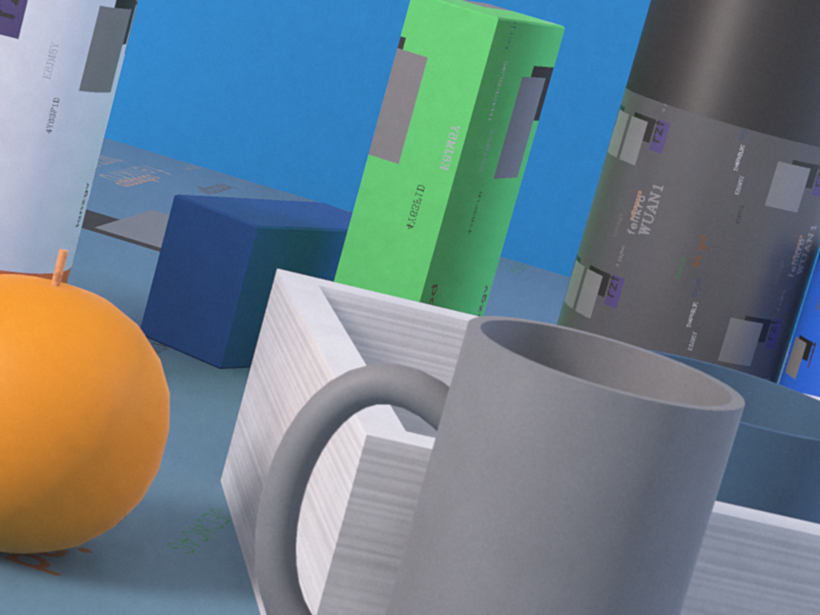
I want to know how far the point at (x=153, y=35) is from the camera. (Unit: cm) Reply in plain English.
The depth is 148.5 centimeters.
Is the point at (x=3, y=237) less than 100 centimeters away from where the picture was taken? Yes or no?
Yes.
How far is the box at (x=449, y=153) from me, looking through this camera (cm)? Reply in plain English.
Roughly 89.5 centimeters.
